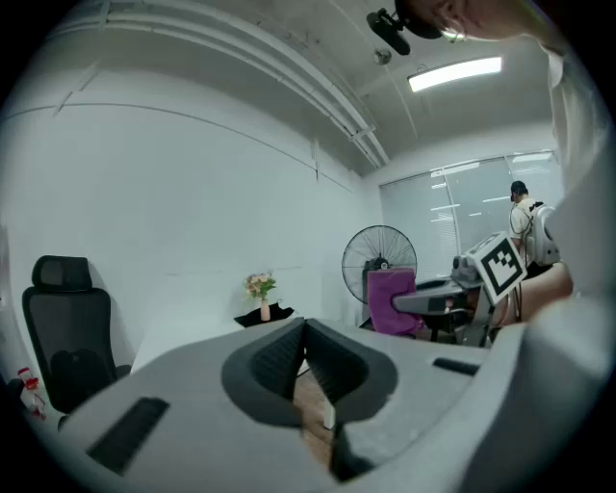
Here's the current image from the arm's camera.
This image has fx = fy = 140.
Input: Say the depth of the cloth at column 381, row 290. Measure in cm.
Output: about 20.0 cm
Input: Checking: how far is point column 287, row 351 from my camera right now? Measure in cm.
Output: about 8.0 cm
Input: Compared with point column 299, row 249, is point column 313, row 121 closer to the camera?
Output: no
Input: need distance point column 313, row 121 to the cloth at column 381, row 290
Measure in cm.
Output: about 252.9 cm
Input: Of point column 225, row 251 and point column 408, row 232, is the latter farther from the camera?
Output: yes
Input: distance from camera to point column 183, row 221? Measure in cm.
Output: about 68.7 cm
